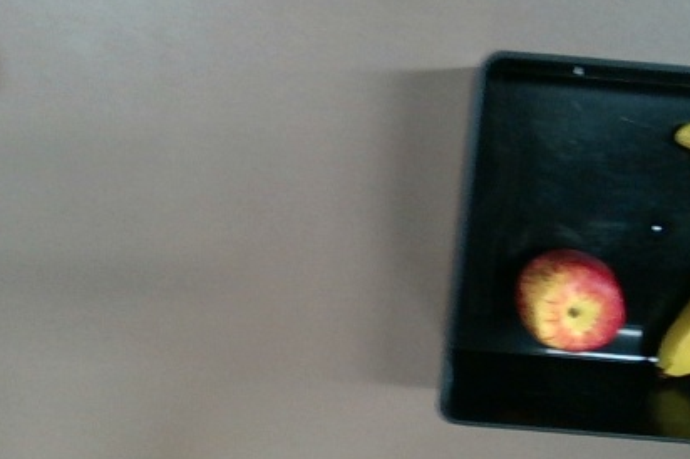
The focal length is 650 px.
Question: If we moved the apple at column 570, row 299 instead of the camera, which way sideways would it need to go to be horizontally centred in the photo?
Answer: Left.

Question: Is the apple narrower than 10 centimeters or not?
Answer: Yes.

